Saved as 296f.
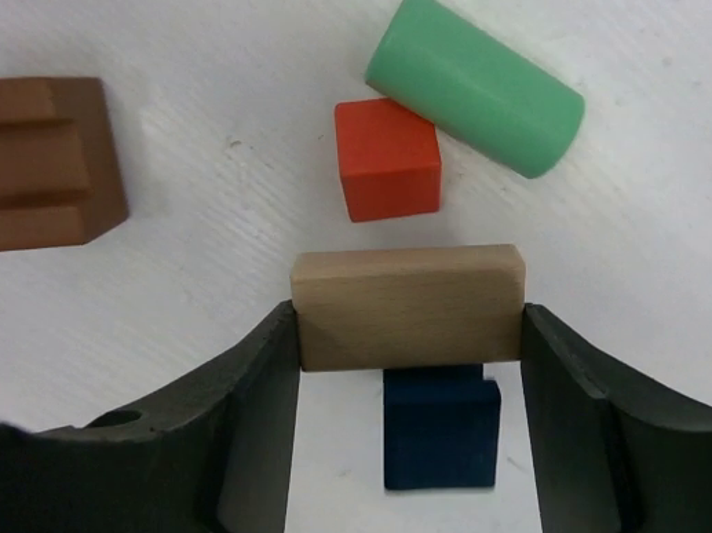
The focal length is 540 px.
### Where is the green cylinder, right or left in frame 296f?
right

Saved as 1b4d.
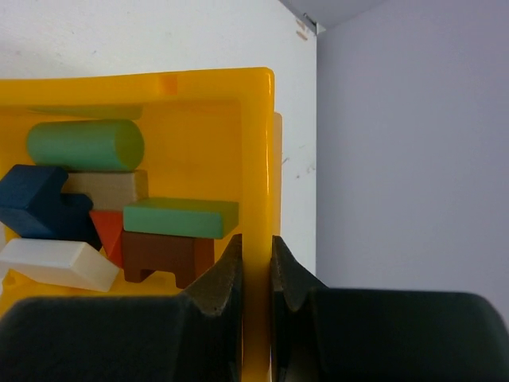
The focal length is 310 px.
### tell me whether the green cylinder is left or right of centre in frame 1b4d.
left

